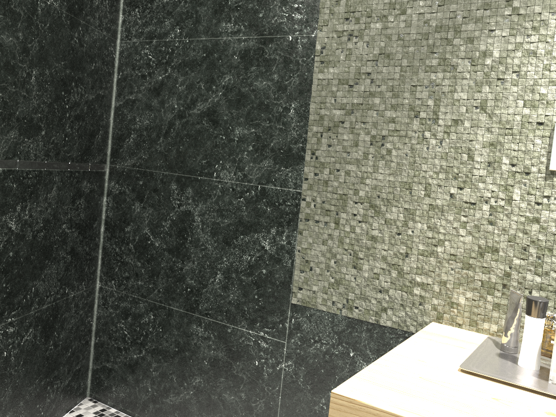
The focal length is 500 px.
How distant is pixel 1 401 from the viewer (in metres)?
1.86

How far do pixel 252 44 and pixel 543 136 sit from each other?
3.62 feet

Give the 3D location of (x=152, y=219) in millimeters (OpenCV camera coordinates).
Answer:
(-523, 45, 2210)

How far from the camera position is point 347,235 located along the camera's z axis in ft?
5.47

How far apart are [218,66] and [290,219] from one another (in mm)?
682

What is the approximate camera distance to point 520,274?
4.41 feet

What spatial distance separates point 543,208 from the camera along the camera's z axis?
4.28 feet

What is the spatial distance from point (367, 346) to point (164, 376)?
96cm

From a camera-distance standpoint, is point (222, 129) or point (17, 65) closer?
point (17, 65)

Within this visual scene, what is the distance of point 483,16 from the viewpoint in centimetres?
140

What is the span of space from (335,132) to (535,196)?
681mm

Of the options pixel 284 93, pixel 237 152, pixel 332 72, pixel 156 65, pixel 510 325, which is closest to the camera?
pixel 510 325

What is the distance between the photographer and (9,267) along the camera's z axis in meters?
1.82

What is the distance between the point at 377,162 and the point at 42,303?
4.48ft

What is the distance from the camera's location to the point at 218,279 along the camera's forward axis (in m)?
2.00

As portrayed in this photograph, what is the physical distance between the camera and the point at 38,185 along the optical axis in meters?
1.91

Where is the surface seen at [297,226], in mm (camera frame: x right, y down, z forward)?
(72, 63, 1785)

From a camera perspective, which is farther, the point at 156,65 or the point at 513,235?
the point at 156,65

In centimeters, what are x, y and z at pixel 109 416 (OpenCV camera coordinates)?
(-72, 90, 230)

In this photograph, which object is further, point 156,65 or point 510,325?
point 156,65

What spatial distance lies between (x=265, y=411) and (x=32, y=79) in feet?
4.64

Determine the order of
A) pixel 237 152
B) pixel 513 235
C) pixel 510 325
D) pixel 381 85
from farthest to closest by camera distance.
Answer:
pixel 237 152 > pixel 381 85 > pixel 513 235 > pixel 510 325

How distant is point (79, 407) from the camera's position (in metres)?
2.37
